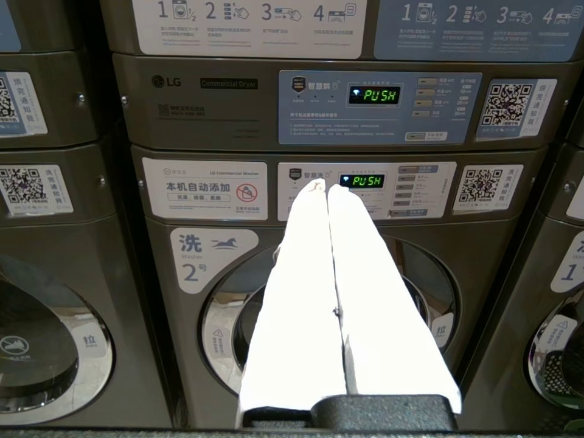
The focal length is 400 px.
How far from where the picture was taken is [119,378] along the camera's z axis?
88.2 centimetres

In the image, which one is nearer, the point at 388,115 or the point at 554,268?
the point at 388,115

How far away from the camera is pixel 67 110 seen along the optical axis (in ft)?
1.856

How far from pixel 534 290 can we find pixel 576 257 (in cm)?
10.3

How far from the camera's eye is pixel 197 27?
1.625 feet

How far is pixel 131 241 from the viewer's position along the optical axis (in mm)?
733

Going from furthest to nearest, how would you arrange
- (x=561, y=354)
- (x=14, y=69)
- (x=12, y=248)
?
1. (x=561, y=354)
2. (x=12, y=248)
3. (x=14, y=69)

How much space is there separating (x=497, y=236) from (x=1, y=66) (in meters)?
0.813

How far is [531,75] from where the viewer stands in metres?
0.559

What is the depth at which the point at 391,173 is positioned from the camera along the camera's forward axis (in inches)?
24.37

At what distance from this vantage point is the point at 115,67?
538 mm

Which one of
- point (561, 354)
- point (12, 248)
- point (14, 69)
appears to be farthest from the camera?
point (561, 354)

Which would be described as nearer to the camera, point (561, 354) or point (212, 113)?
point (212, 113)

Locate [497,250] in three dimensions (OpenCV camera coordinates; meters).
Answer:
(0.386, 0.060, 0.745)

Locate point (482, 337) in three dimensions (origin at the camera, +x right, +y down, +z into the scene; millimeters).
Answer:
(441, 275, 917)

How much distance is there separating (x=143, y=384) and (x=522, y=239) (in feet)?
2.869

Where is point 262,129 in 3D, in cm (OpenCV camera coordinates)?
(-4.2, -12.7, 56.9)

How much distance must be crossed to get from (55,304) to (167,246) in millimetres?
269

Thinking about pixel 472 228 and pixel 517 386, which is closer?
pixel 472 228

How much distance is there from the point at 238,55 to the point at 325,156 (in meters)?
0.185

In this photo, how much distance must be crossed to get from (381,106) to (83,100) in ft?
1.397

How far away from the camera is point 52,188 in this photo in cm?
61.7

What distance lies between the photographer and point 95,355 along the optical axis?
826mm
